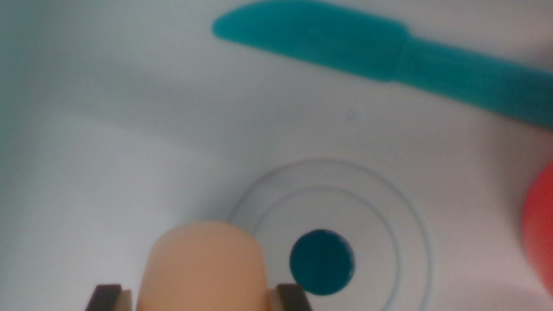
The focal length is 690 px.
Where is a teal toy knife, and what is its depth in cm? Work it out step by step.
Location: (306, 30)
Endpoints: (386, 81), (402, 24)
Span in the image = √((402 - 386)² + (81 - 24)²) = 59 px
Physical span ≈ 1.7 cm
Depth = focal length · physical span / span in the image = 690 · 1.7 / 59 = 19.9 cm
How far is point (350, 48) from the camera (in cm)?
19.6
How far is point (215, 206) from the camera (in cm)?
19.8
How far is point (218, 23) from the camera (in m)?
0.198
